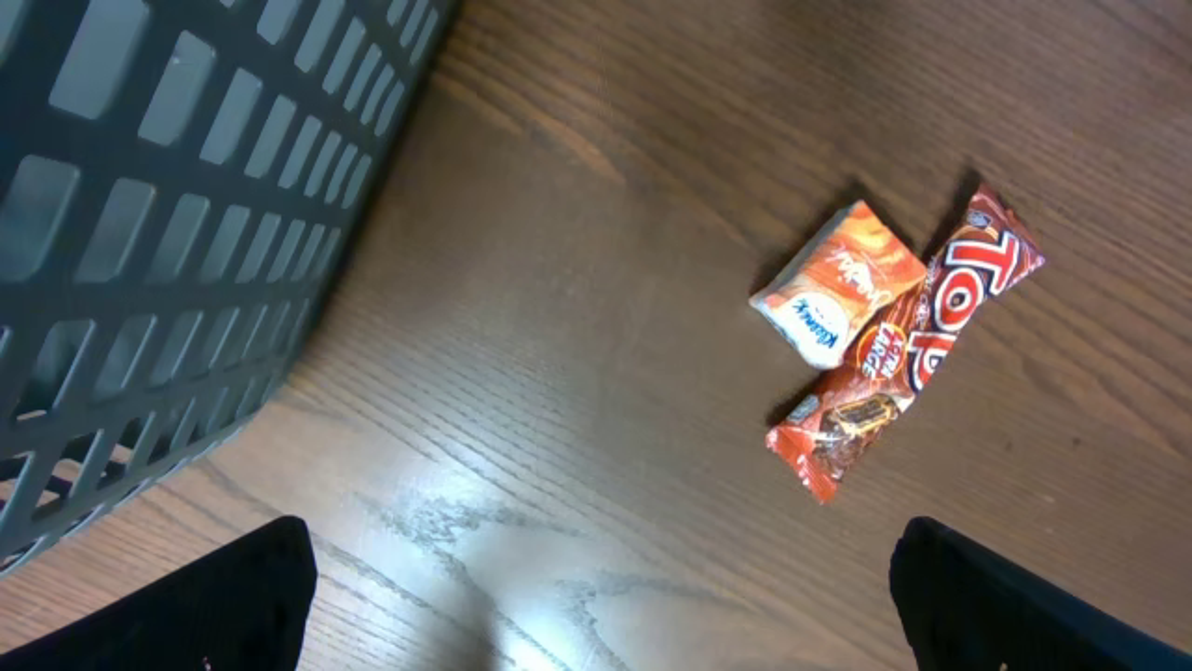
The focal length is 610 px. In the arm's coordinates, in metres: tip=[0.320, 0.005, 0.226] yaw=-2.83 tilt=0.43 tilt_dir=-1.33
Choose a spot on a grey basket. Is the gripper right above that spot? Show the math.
Grey basket: pixel (200, 112)
Where the gripper would land: (583, 385)
Offset right in the picture ≈ -0.097 m
Offset up in the picture ≈ 0.088 m
Picture right, in the arm's axes = (cos(yaw), sin(yaw)) = (cos(-2.83), sin(-2.83)) = (-0.952, -0.307)
Picture up, in the arm's axes = (-sin(yaw), cos(yaw)) = (0.307, -0.952)
Move = offset right × picture right + offset up × picture up = -0.097 × (-0.952, -0.307) + 0.088 × (0.307, -0.952) = (0.119, -0.054) m
Target = tip + move = (0.320, 0.005) + (0.119, -0.054) = (0.439, -0.049) m
Distance to move = √(0.119² + (-0.054)²) = 0.131 m
Lined up (within 0.02 m)? 0.131 ≥ 0.02, so no
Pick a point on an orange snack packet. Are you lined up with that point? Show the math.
Orange snack packet: pixel (853, 269)
Where the gripper would land: (583, 385)
Offset right in the picture ≈ 0.134 m
Offset up in the picture ≈ 0.063 m
Picture right, in the arm's axes = (cos(yaw), sin(yaw)) = (cos(-2.83), sin(-2.83)) = (-0.952, -0.307)
Picture up, in the arm's axes = (-sin(yaw), cos(yaw)) = (0.307, -0.952)
Move = offset right × picture right + offset up × picture up = 0.134 × (-0.952, -0.307) + 0.063 × (0.307, -0.952) = (-0.108, -0.101) m
Target = tip + move = (0.320, 0.005) + (-0.108, -0.101) = (0.212, -0.096) m
Distance to move = √((-0.108)² + (-0.101)²) = 0.148 m
Lined up (within 0.02 m)? 0.148 ≥ 0.02, so no
